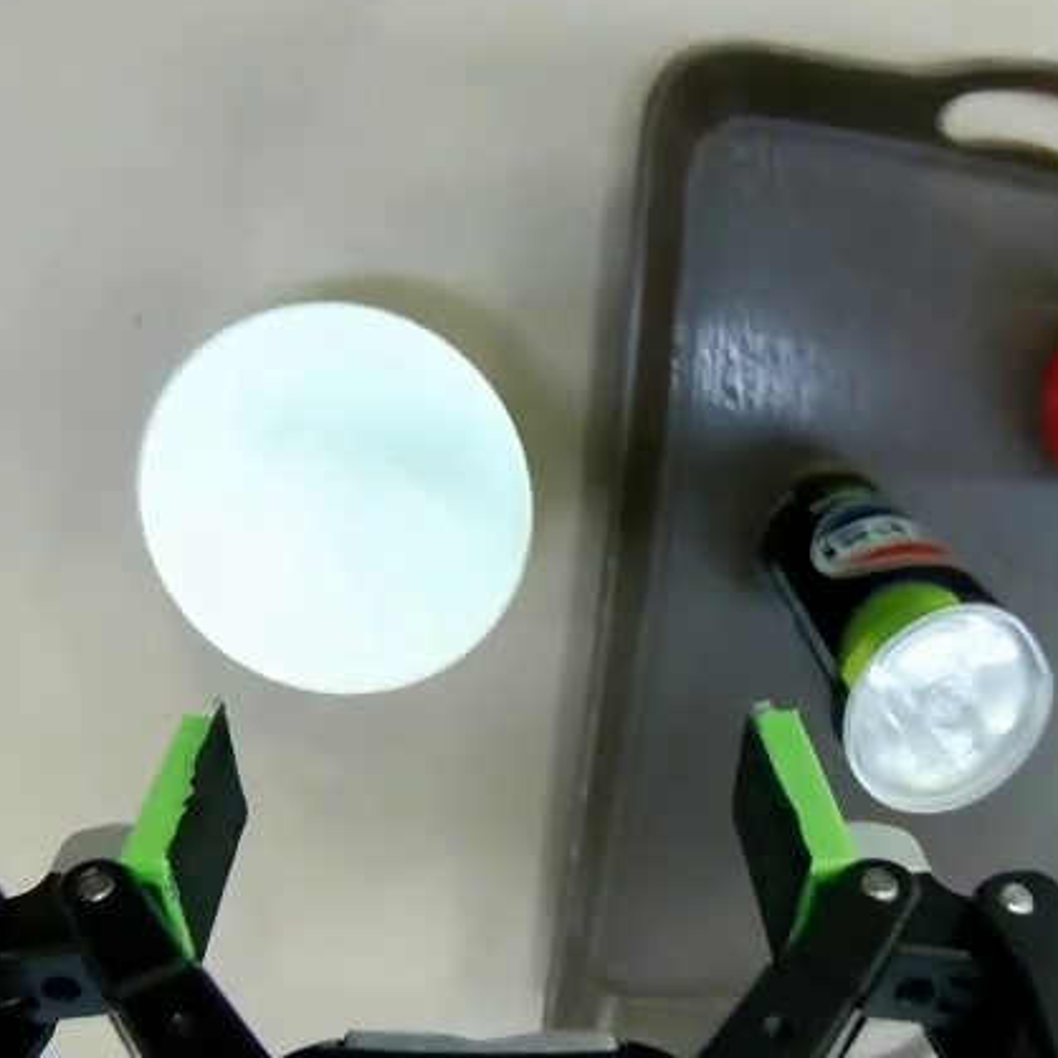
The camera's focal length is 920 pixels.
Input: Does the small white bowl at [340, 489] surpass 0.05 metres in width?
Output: Yes
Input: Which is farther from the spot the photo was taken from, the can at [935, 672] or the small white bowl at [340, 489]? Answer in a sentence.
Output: When the can at [935, 672] and the small white bowl at [340, 489] are compared by camera distance, the farther is the small white bowl.
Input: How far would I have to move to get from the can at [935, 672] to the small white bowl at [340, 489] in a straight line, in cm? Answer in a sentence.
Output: The vector from the can at [935, 672] to the small white bowl at [340, 489] has a length of 15.9 centimetres.
